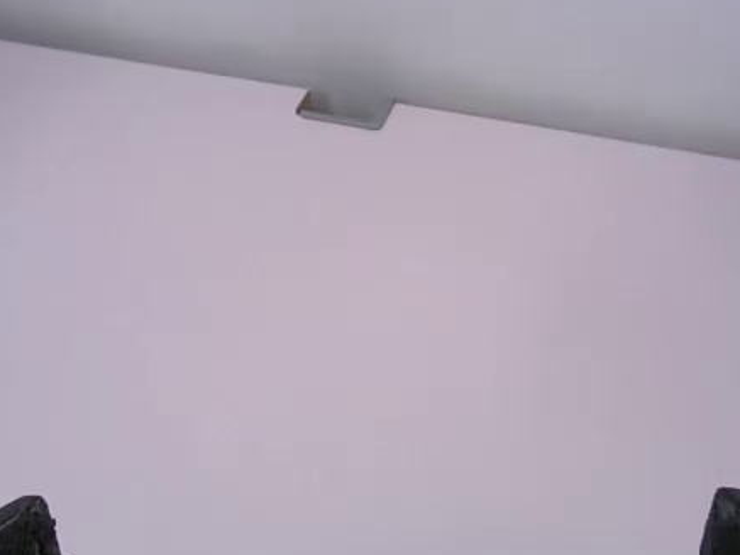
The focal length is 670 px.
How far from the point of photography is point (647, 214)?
383 mm

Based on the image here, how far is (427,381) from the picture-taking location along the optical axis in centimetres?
32.7

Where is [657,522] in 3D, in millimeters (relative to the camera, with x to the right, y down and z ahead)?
(122, 104, 277)

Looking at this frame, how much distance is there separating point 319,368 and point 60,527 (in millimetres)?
138

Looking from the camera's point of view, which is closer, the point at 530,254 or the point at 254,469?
the point at 254,469

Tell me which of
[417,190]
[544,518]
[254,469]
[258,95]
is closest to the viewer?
[544,518]

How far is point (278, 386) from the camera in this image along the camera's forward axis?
1.090 feet

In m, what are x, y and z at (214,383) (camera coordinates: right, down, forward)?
(-0.079, 0.054, 0.336)

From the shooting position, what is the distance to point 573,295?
352mm

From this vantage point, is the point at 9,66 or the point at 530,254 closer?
the point at 530,254

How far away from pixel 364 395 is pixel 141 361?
0.395 ft

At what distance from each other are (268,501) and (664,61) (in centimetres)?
34.0

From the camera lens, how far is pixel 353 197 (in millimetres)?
410

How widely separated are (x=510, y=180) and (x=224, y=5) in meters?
0.248

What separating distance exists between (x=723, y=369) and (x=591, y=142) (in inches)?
6.75

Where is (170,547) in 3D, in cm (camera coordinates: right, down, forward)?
(-8.7, 11.8, 28.7)

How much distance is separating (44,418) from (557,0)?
36.9 centimetres

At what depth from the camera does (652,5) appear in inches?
14.95

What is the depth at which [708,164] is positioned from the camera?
0.404 m

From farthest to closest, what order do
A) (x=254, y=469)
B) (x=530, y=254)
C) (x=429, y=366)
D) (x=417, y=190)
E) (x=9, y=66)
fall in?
(x=9, y=66) → (x=417, y=190) → (x=530, y=254) → (x=429, y=366) → (x=254, y=469)

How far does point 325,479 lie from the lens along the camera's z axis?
300mm

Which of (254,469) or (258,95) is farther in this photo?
(258,95)

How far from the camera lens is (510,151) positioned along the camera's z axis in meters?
0.426
